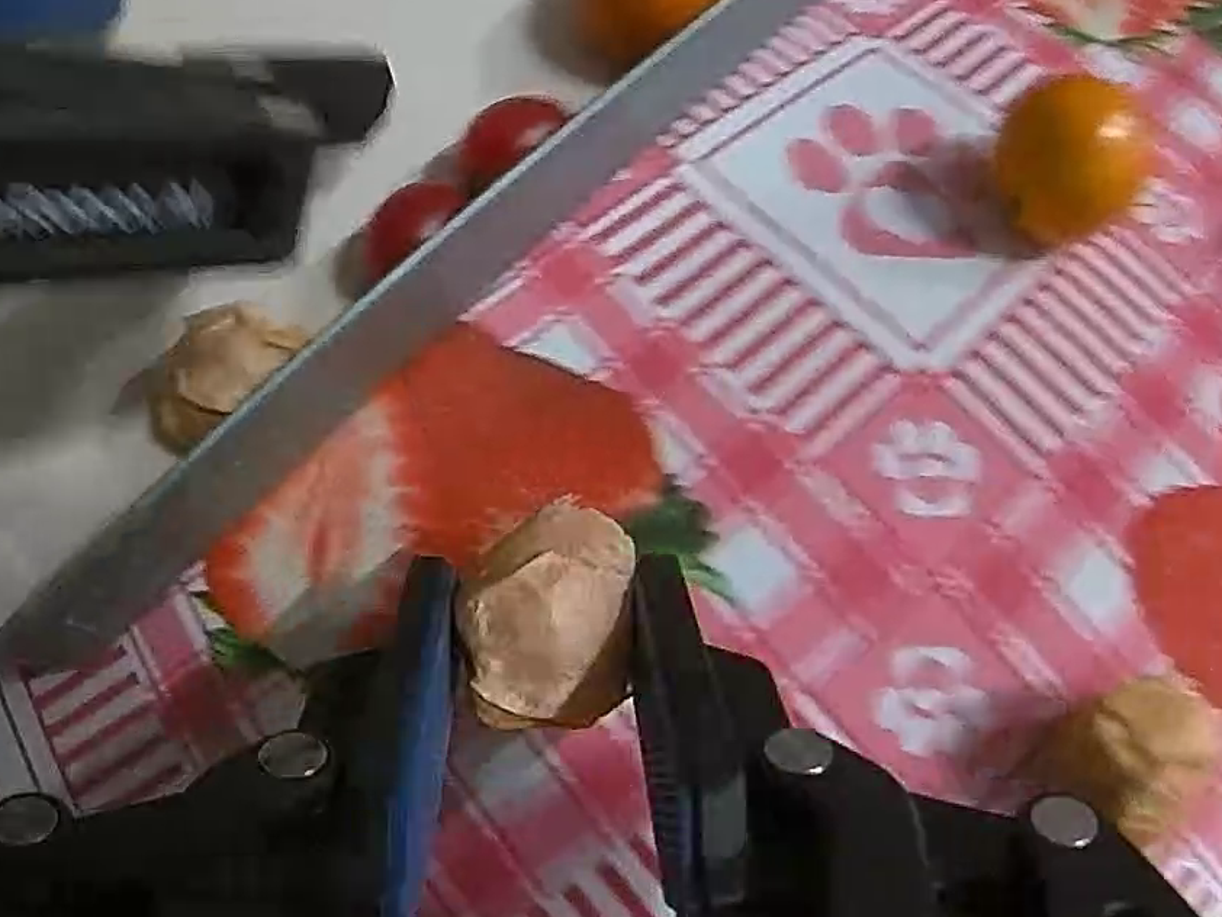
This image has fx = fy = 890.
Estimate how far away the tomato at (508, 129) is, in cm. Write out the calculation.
Real span ≈ 2.2 cm
Edge pixels: (461, 169), (547, 97)
Apparent span = √((547 − 461)² + (169 − 97)²) = 112 px
Depth = focal length × real span ÷ apparent span = 890 × 2.2 ÷ 112 = 17.5 cm
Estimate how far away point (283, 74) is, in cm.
13.4
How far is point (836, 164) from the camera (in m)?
0.18
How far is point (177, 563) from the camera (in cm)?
14.9
